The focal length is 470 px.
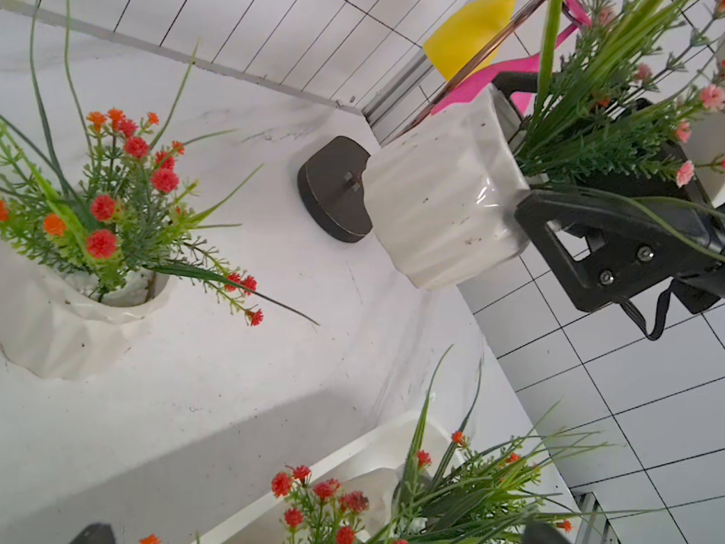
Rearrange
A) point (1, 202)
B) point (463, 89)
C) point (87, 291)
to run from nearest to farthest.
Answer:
point (1, 202), point (87, 291), point (463, 89)

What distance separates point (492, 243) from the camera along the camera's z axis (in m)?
0.26

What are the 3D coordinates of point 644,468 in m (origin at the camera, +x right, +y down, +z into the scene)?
(0.411, 0.273, 0.746)

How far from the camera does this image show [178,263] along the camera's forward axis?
0.24 m

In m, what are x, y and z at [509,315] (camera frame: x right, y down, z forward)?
(0.242, 0.069, 0.824)

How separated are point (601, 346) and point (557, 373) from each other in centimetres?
7.7

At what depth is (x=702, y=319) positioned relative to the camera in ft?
2.30

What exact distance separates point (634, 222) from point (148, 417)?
0.30m

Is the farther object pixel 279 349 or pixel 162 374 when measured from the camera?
pixel 279 349

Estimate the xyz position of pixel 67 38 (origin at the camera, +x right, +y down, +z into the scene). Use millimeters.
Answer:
(-272, -202, 406)

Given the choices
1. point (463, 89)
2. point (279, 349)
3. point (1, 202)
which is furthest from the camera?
point (463, 89)

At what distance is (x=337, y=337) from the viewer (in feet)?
1.64

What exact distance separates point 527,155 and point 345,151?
0.45m

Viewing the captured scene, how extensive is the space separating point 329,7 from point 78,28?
1.071 feet

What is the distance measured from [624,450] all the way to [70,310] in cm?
79.3

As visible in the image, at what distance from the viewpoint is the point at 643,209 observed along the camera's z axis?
233mm

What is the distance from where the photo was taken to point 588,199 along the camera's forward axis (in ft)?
0.77

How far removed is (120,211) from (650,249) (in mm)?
243

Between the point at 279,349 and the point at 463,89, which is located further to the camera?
the point at 463,89

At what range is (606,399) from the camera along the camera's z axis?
0.76 metres

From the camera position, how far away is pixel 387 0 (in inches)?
27.08

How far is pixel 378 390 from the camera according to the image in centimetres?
50.8

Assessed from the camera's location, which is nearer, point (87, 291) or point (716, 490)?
point (87, 291)
